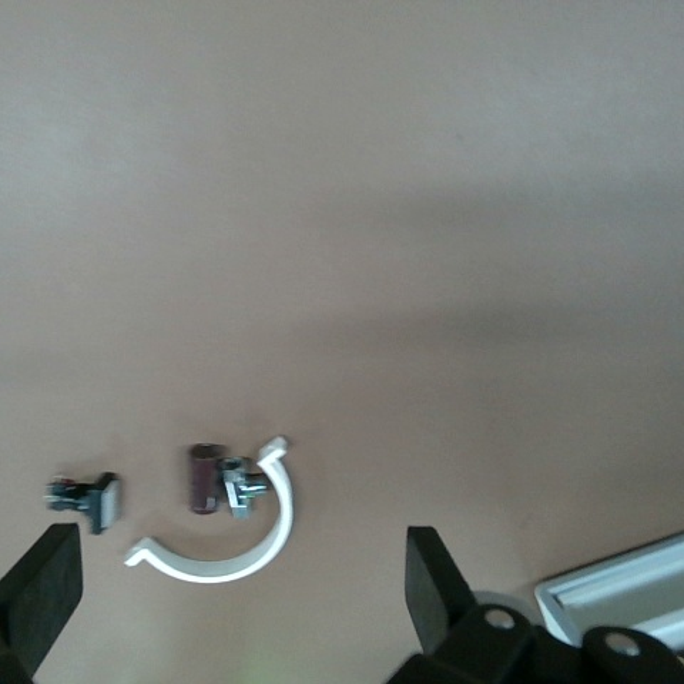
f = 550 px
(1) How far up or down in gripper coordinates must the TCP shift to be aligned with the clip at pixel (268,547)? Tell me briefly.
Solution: You'd move 16.9 centimeters down.
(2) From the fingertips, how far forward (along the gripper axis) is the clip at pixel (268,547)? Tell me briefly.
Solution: Around 37.0 centimeters forward.
